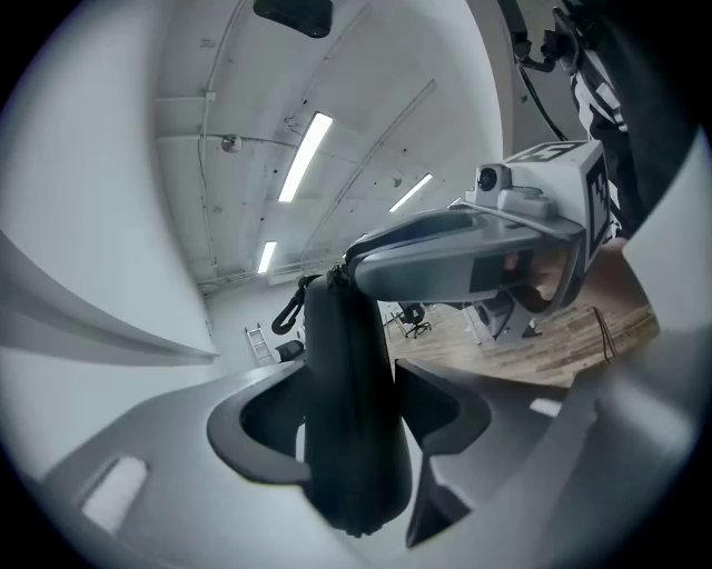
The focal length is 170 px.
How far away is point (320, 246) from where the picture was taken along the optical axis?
505.3 centimetres

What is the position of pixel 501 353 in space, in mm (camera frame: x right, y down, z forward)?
(1619, 797, 1386)

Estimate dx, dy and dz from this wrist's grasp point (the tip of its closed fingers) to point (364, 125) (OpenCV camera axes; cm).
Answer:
(16.8, -228.8, 177.7)

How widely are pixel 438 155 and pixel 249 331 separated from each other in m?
6.440

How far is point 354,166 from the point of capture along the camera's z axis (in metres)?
2.649

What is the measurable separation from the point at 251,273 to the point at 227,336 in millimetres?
1775

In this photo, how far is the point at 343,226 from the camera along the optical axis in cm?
452.9

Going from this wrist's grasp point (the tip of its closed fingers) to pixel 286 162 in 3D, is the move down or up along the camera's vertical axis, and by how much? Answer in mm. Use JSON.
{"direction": "up", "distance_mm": 1734}

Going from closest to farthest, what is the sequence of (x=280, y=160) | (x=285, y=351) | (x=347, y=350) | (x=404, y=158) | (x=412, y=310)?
1. (x=347, y=350)
2. (x=285, y=351)
3. (x=280, y=160)
4. (x=404, y=158)
5. (x=412, y=310)

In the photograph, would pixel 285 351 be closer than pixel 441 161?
Yes

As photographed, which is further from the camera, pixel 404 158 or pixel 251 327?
pixel 251 327

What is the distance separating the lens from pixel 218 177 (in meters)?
1.612

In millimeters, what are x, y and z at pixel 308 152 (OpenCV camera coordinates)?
(-475, -1409, 1552)

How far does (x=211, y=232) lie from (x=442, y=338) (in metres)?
4.514

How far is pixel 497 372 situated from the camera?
120.8 centimetres

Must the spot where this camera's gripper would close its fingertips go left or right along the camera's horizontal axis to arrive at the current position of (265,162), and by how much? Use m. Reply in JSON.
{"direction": "left", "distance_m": 1.168}

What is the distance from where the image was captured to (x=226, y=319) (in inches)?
149.83

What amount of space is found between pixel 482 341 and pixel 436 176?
164.71 inches

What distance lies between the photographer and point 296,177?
181.7cm

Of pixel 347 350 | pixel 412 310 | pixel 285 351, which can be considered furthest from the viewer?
pixel 412 310

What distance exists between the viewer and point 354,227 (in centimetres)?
490.2

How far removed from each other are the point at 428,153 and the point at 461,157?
51.55 inches

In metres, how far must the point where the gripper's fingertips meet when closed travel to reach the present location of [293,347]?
1.814

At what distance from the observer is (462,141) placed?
271.9cm

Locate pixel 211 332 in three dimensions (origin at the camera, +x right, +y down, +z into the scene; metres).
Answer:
(-3.363, 1.254, 3.255)

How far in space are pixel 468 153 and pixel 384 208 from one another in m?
2.761

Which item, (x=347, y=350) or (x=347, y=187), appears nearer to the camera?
(x=347, y=350)
